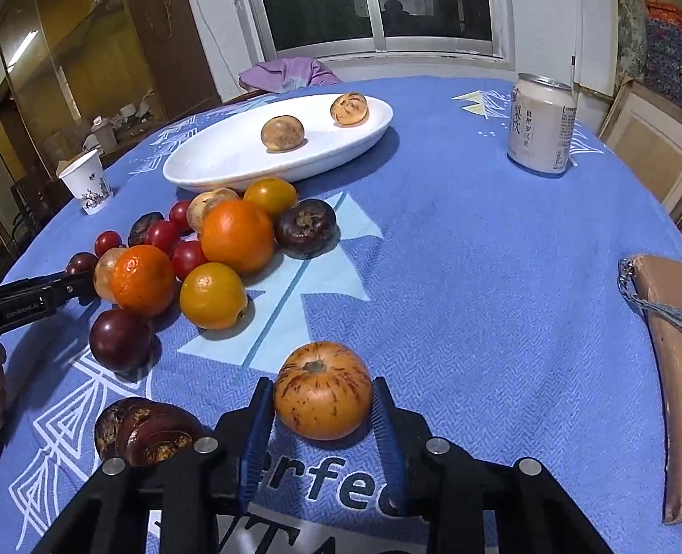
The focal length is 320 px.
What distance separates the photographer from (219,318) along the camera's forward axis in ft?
0.51

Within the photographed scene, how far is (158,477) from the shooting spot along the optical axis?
57 millimetres

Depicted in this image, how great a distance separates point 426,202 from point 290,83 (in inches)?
41.95

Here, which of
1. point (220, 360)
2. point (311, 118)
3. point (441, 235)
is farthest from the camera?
point (311, 118)

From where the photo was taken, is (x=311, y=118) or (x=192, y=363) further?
(x=311, y=118)

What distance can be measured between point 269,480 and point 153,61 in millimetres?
1443

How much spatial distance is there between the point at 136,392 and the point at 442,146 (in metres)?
0.34

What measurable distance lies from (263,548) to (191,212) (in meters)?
0.23

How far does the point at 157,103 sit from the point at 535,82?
53.94 inches

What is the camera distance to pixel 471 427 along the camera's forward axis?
113 millimetres

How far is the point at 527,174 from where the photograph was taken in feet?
0.82

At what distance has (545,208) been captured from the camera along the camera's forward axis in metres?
0.21

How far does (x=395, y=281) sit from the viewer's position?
0.582 feet

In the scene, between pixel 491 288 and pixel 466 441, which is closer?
pixel 466 441

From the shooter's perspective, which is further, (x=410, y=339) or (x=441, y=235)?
(x=441, y=235)

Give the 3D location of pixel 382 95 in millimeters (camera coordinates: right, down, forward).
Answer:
(71, -299, 458)

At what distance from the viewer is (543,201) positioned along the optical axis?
21.8cm

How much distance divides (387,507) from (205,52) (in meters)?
1.76

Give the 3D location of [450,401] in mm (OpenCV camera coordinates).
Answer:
(48, 52, 123)

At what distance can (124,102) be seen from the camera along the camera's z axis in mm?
1152

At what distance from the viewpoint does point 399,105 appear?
1.358ft

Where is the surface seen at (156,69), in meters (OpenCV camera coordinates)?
(-0.729, -0.881, 0.928)

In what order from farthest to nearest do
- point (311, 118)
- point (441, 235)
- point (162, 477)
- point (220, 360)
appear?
point (311, 118), point (441, 235), point (220, 360), point (162, 477)
